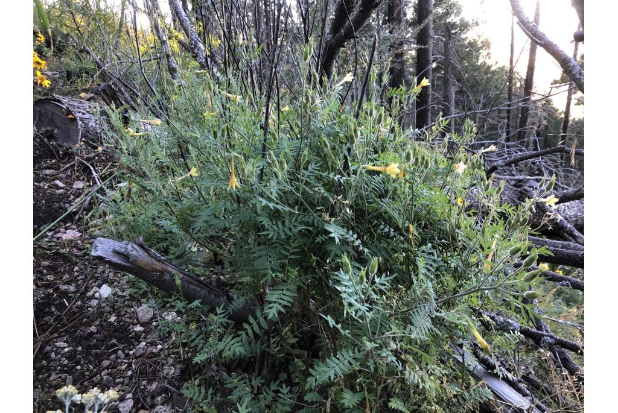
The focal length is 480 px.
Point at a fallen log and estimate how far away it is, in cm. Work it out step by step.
Location: (169, 276)
Edges: (95, 241), (253, 313)
Size in the image = sqrt((253 - 95)^2 + (313 - 241)^2) = 174 px
True size ≈ 42.0 cm
Distance from the camera = focal length * true size / size in the image = 480 * 42.0 / 174 = 115.9 cm
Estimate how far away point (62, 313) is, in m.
1.62
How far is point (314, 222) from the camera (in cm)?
96.5
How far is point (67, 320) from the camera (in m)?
1.60
